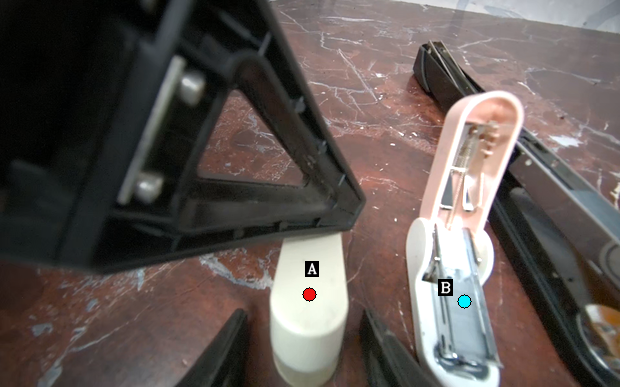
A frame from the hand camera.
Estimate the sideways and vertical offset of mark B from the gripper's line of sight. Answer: 67 mm right, 12 mm up.
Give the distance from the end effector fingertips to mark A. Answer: 32 mm.
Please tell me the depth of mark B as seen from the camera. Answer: 88 mm.
